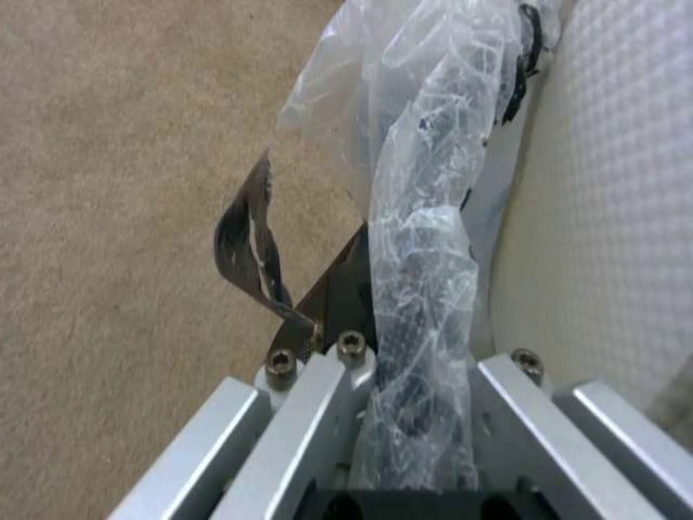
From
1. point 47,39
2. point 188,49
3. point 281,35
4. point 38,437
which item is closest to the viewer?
point 38,437

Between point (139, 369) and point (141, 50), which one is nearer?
point (139, 369)

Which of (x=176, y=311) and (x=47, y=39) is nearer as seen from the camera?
(x=176, y=311)

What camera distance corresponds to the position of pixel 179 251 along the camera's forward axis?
1.413 ft

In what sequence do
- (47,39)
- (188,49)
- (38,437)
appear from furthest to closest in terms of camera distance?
(188,49)
(47,39)
(38,437)

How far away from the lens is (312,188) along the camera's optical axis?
542 mm

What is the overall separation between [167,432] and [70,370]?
104 mm

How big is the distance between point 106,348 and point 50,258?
0.321 ft

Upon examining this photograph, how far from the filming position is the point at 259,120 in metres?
0.555

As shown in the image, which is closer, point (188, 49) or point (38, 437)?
point (38, 437)

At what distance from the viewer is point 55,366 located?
344mm

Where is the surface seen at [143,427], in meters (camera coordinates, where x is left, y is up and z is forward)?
(0.204, -0.126, 0.353)

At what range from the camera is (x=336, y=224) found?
53.6cm

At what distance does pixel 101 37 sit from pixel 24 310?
1.032 ft

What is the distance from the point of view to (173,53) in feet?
1.772

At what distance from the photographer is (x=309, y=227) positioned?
1.688 ft

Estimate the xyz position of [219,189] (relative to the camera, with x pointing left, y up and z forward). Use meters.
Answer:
(0.173, 0.073, 0.483)

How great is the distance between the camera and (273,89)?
1.935ft

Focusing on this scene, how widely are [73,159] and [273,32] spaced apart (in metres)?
0.369

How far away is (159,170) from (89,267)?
0.126 metres

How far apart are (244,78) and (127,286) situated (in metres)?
0.313

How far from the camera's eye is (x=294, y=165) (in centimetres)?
54.7

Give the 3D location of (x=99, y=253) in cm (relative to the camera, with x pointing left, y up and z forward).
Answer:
(27.8, 0.7, 39.6)
